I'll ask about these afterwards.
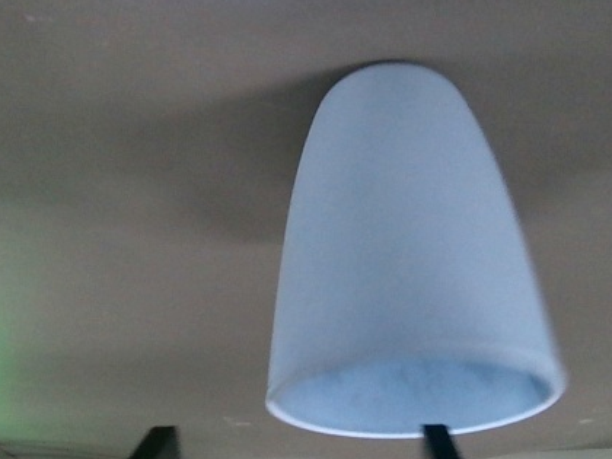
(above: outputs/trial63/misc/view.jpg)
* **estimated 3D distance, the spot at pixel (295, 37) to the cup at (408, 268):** 8.8 cm
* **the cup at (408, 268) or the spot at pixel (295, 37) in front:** the cup at (408, 268)
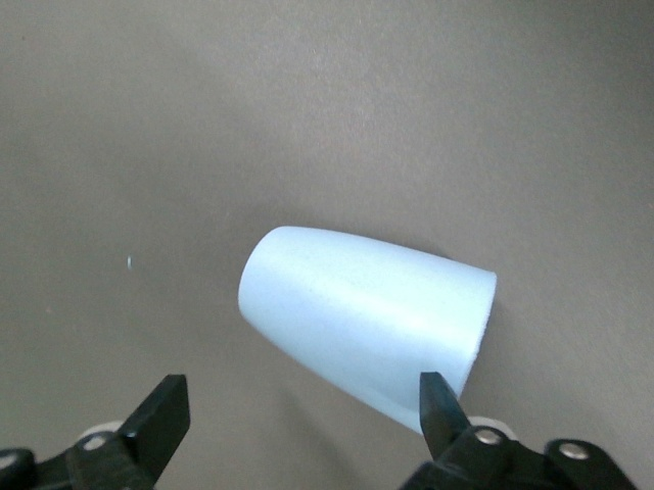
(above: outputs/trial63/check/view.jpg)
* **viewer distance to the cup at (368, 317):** 16.3 cm
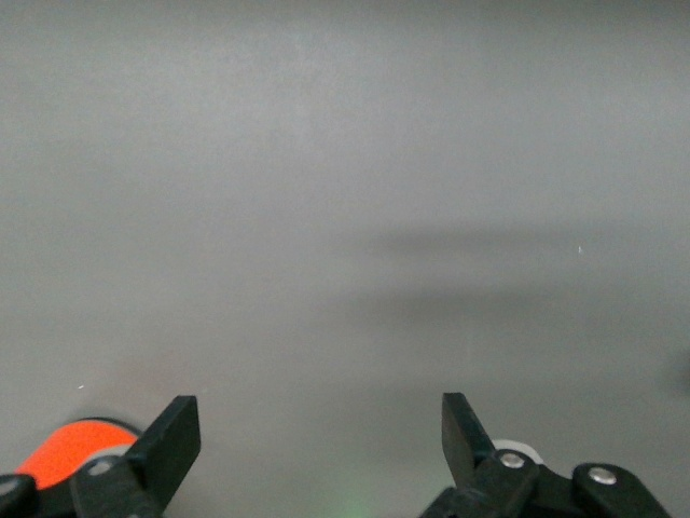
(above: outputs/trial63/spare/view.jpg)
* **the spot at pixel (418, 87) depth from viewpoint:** 48.0 cm
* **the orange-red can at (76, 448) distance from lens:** 55.9 cm
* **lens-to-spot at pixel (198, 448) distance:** 15.7 cm
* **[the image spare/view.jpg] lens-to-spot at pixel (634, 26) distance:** 45.6 cm
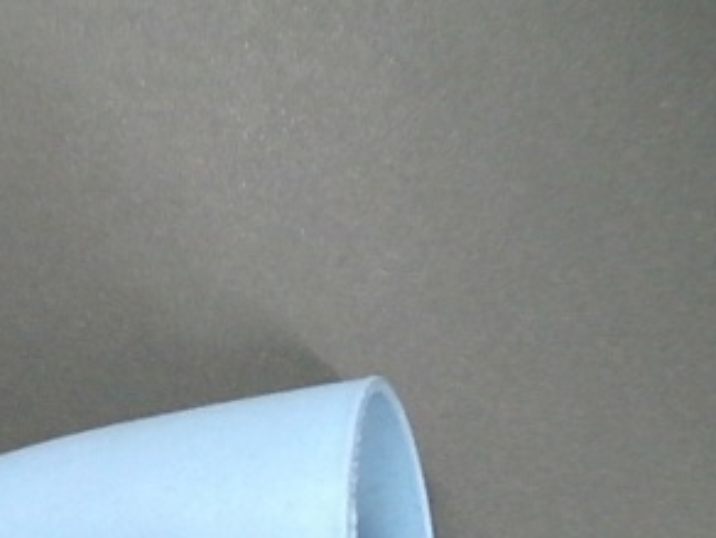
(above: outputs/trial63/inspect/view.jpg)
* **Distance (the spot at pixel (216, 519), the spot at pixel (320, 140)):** 10.8 cm
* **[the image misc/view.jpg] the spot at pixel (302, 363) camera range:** 13.1 cm
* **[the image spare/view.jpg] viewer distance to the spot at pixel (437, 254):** 53.5 cm
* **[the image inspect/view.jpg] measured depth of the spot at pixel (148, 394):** 21.8 cm
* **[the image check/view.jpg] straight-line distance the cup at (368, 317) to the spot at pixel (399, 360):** 2.1 cm
